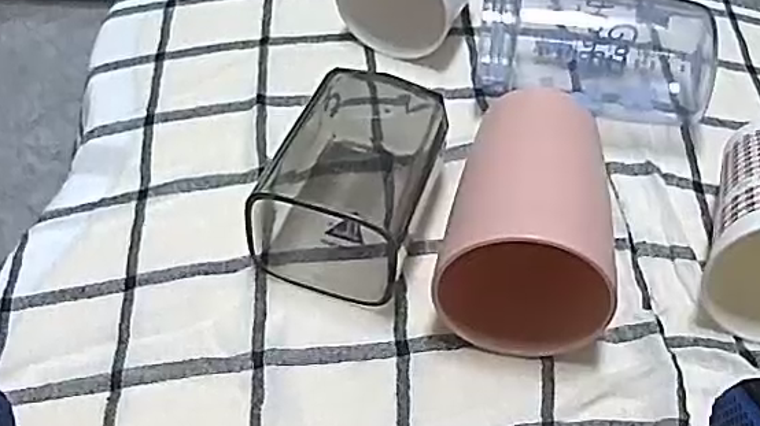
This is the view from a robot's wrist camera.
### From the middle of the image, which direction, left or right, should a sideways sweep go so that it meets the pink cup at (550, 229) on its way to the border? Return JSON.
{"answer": "right"}

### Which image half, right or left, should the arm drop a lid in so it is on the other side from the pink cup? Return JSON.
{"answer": "left"}

